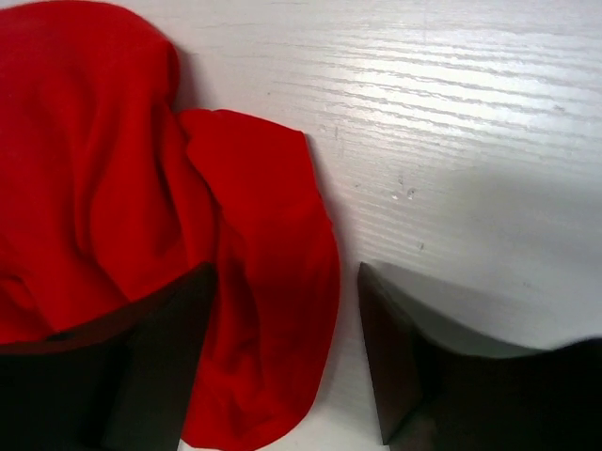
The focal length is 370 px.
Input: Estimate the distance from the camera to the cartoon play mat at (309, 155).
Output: Not in frame
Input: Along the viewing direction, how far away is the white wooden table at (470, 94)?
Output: About 13.4cm
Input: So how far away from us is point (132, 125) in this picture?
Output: About 15.2cm
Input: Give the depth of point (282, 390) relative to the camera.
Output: About 17.2cm
